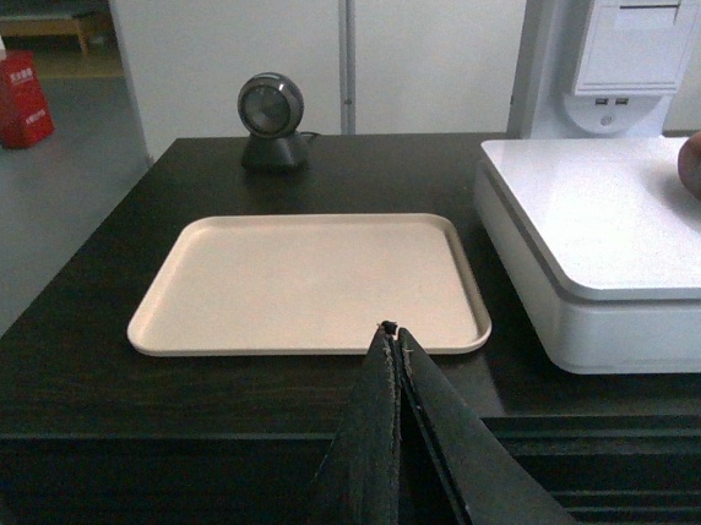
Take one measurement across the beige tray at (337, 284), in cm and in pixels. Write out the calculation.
Real size ≈ 29.9 cm
Opposite edges: (150, 286), (474, 283)
Size in the image = √((474 - 150)² + (286 - 283)²) = 324 px
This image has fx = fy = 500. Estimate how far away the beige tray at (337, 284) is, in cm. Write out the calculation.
Depth = focal length × real size / size in the image = 500 × 29.9 / 324 = 46.1 cm
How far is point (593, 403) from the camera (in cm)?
34.3
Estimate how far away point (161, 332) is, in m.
0.418
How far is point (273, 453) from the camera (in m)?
0.342
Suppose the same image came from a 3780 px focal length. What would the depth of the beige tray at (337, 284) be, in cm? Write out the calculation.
Depth = focal length × real size / size in the image = 3780 × 29.9 / 324 = 348.8 cm
